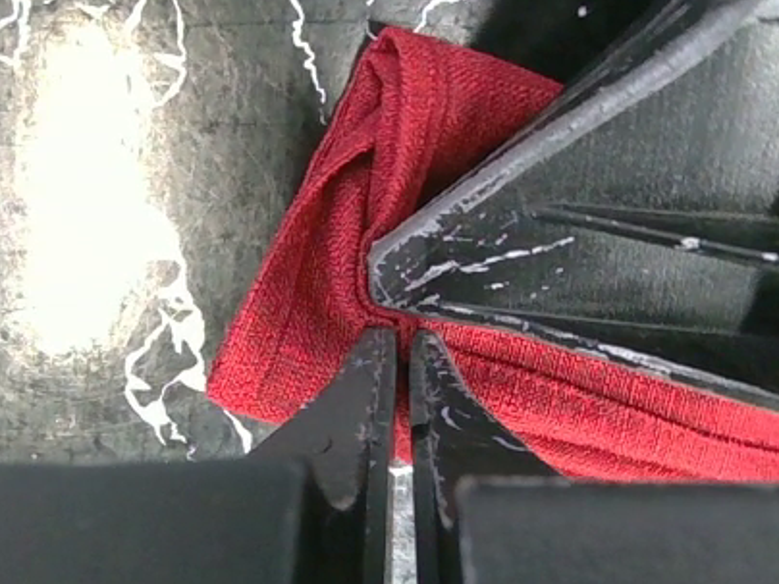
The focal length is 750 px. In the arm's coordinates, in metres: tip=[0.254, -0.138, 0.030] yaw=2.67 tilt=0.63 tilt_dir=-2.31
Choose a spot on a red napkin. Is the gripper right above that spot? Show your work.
Red napkin: pixel (427, 108)
Going straight down, the gripper lands at: (392, 314)
Error right in the picture ≈ 0.003 m
Error up in the picture ≈ 0.047 m
Picture right, in the arm's axes = (cos(yaw), sin(yaw)) = (cos(2.67), sin(2.67)) = (-0.891, 0.454)
Picture up, in the arm's axes = (-sin(yaw), cos(yaw)) = (-0.454, -0.891)
Move = error right · picture right + error up · picture up = 0.003 · (-0.891, 0.454) + 0.047 · (-0.454, -0.891) = (-0.024, -0.041) m
New position = tip + move = (0.254, -0.138) + (-0.024, -0.041) = (0.230, -0.179) m
Distance to move = √((-0.024)² + (-0.041)²) = 0.048 m
Lined up (within 0.02 m)? 0.048 ≥ 0.02, so no
